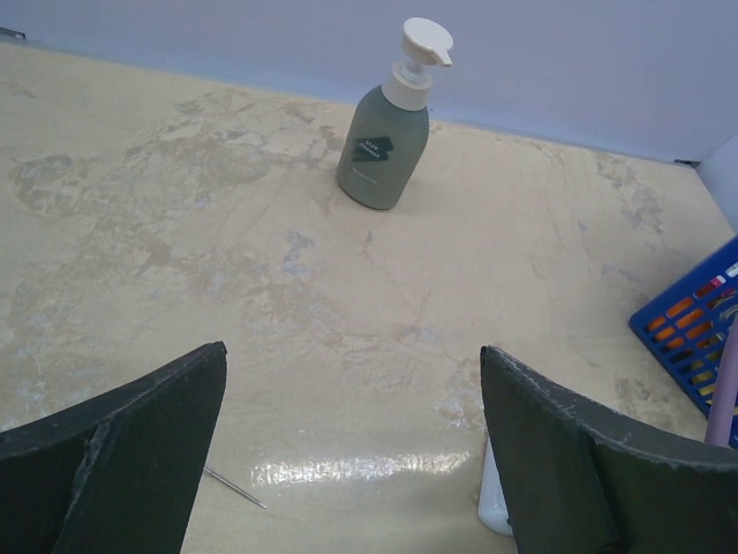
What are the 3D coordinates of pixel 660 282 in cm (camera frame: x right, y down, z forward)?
(40.6, 0.2, 63.7)

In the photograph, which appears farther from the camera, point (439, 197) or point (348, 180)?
point (439, 197)

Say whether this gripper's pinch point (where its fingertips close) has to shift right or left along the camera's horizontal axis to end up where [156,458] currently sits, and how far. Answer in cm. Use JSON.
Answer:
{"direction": "left", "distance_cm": 4.1}

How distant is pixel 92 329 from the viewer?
1.251ft

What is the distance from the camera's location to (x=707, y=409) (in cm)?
52.5

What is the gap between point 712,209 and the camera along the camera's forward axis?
0.79m

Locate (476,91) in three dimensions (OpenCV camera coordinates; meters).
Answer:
(0.153, -0.287, 0.681)

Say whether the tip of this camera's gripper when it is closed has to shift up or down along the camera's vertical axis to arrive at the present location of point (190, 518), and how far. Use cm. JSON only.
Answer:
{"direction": "down", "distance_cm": 15.4}

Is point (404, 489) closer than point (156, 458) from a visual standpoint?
No

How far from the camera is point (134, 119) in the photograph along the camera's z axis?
0.51m

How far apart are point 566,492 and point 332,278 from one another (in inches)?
16.02

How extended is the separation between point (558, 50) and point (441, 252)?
1.180 ft

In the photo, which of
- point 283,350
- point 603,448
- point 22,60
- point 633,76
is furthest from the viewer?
point 633,76

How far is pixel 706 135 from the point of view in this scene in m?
0.82

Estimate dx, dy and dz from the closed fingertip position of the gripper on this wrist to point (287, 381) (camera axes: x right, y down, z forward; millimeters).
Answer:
(-72, 67, 260)

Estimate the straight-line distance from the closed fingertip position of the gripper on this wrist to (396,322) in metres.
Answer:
0.33

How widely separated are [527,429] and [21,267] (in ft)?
1.49

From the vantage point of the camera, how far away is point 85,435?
76 millimetres

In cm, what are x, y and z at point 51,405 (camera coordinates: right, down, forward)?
(-25.2, 9.7, 34.4)

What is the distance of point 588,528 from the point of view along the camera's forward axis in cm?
7.4

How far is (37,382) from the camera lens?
1.146 feet

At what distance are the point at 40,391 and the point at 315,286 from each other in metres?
0.25

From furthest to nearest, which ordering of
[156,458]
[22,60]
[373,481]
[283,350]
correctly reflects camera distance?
[22,60], [283,350], [373,481], [156,458]

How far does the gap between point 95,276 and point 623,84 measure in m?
0.77

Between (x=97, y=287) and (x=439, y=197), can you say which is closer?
(x=97, y=287)

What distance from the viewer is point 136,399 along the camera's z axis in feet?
0.31

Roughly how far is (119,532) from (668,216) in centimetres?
84.9
